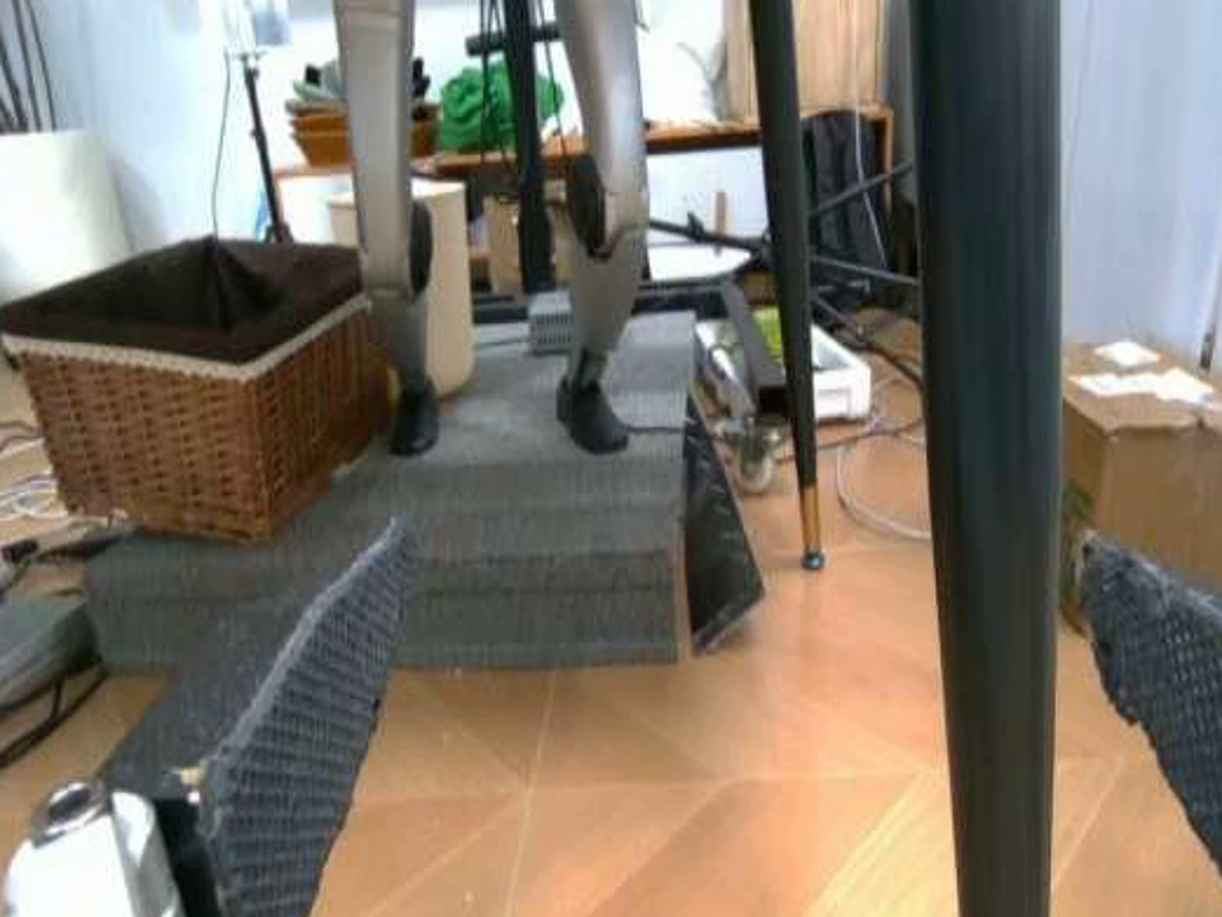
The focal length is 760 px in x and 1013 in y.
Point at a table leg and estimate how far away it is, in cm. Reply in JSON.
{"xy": [983, 484], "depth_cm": 26.8}
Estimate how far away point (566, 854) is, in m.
0.69
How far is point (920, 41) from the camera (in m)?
0.24
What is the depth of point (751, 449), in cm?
122.9
